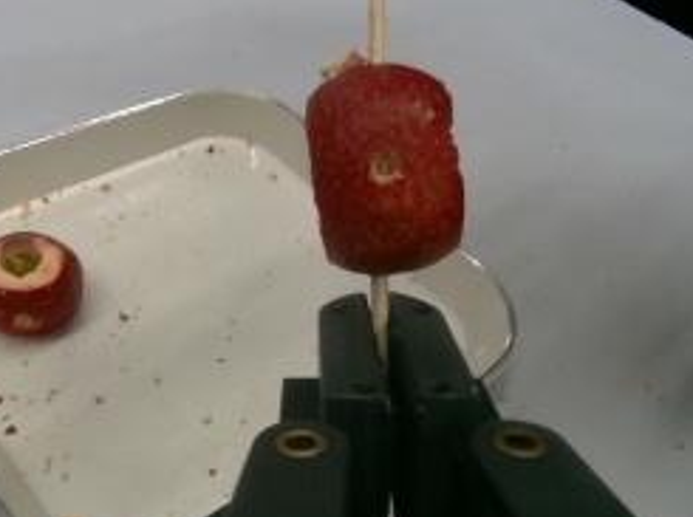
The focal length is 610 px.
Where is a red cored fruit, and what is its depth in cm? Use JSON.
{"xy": [26, 269], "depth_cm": 16.9}
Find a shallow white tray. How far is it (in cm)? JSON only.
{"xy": [106, 416], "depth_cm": 15.9}
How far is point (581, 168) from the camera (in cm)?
28.1
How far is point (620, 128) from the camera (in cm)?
31.1
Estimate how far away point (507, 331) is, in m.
0.18
